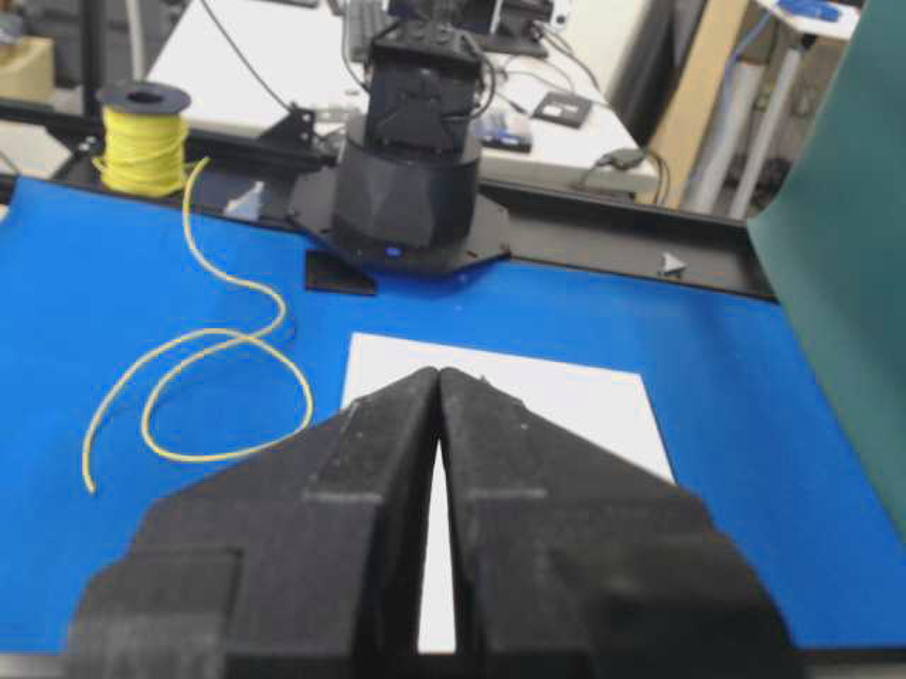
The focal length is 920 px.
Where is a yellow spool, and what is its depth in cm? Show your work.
Location: (143, 135)
Edge pixels: (138, 195), (146, 82)
Size in the image = sqrt((146 - 138)**2 + (195 - 82)**2) = 113 px
Physical size ~ 10.2 cm
Distance = focal length * physical size / size in the image = 920 * 10.2 / 113 = 83.0 cm
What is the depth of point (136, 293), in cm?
67.2
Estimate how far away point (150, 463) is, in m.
0.530
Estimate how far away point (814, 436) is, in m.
0.676
